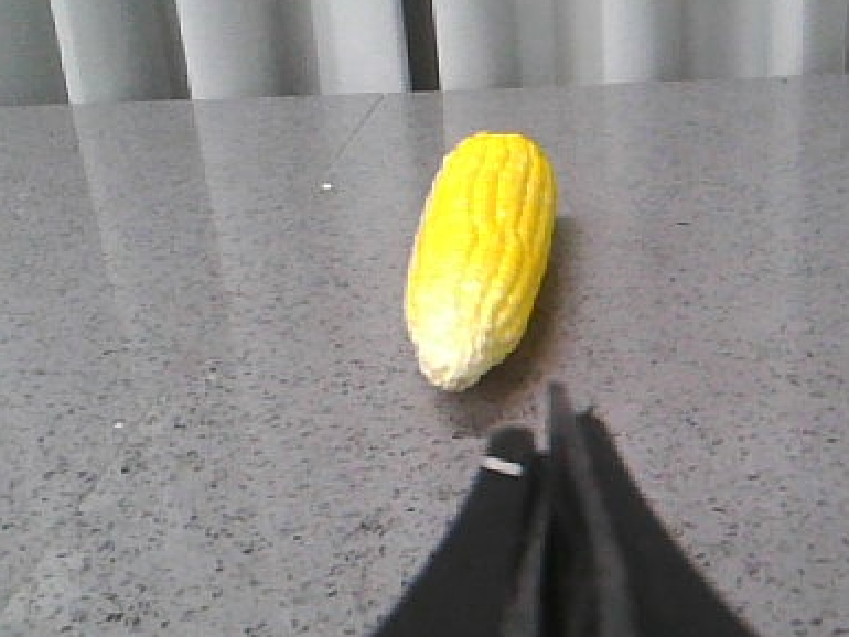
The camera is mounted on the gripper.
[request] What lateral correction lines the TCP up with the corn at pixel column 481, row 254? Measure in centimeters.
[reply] left 2.2
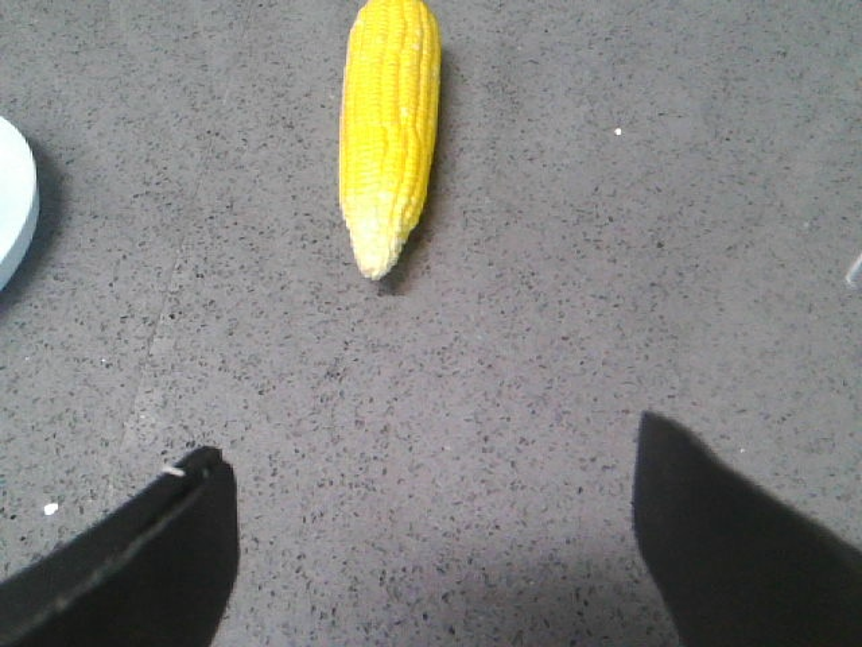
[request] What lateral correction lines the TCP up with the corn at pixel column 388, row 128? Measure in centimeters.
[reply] left 2.3
